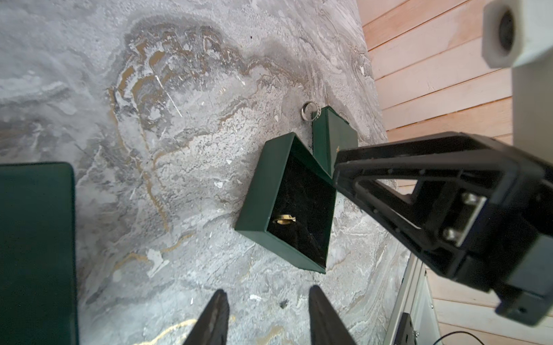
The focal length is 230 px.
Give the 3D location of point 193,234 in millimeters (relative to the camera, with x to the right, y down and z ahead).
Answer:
(-53, 37, 143)

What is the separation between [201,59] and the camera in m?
0.165

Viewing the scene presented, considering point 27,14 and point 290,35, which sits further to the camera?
point 290,35

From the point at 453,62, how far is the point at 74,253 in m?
0.619

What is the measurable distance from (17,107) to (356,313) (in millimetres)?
346

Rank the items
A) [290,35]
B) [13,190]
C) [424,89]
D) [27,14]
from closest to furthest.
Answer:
[13,190]
[27,14]
[290,35]
[424,89]

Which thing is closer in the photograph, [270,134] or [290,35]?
[270,134]

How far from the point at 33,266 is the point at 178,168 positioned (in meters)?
0.080

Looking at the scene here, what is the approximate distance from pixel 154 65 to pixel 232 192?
9.3cm

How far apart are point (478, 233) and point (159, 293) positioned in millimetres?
166

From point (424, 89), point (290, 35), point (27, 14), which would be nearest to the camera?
point (27, 14)

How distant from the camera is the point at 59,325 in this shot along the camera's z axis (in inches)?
2.74

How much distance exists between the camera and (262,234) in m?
0.154

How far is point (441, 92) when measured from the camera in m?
0.486

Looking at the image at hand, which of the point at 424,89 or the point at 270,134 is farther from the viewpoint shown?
the point at 424,89

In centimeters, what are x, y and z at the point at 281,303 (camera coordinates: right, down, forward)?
(0.4, 10.4, 19.4)

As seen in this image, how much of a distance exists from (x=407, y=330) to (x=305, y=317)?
292mm

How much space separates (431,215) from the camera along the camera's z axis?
0.130 meters

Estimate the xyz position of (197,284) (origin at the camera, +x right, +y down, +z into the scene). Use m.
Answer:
(-0.049, 0.065, 0.141)

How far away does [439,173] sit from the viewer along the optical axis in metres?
0.121

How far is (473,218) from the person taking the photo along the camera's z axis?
0.113m

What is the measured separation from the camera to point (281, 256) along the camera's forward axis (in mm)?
189

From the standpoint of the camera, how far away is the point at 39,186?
0.232 ft
